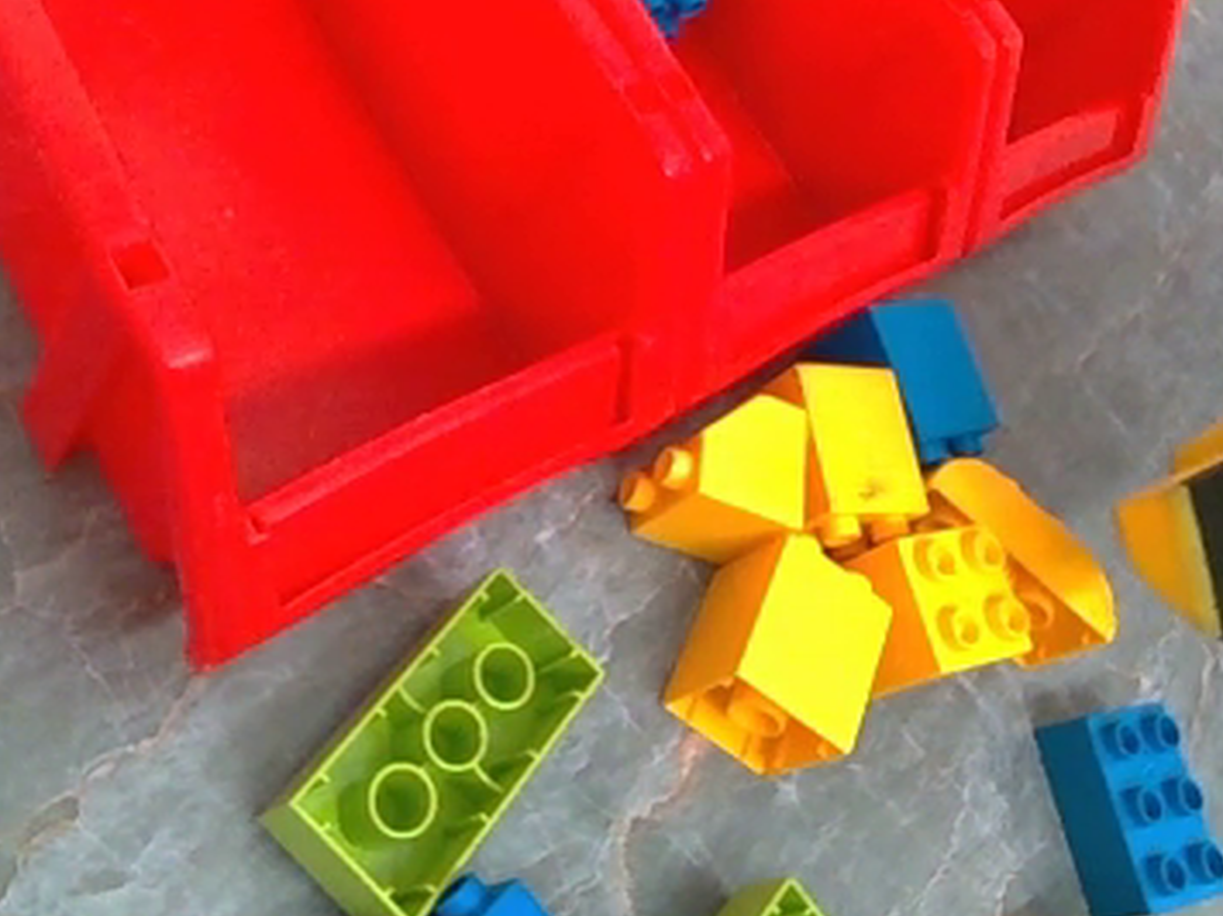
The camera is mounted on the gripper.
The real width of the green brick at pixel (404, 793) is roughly 0.032 m.
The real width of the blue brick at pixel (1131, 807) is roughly 0.038 m.
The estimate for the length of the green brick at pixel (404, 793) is 0.066 m.
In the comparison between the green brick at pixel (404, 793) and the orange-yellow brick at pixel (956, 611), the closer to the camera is the green brick.
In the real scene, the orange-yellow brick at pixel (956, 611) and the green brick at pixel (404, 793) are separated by 0.132 m, point to point.
